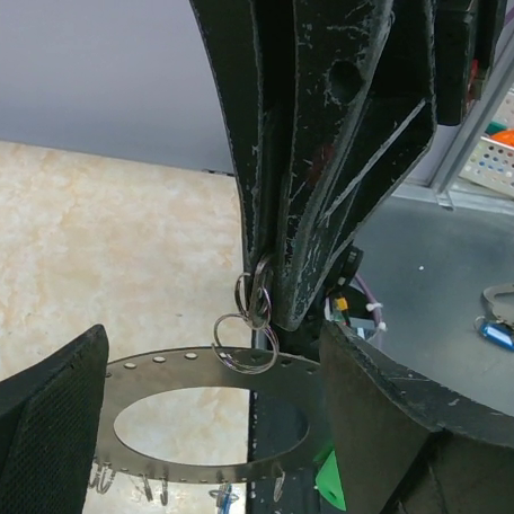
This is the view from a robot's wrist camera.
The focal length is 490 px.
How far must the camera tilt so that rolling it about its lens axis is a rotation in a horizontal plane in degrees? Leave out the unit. 46
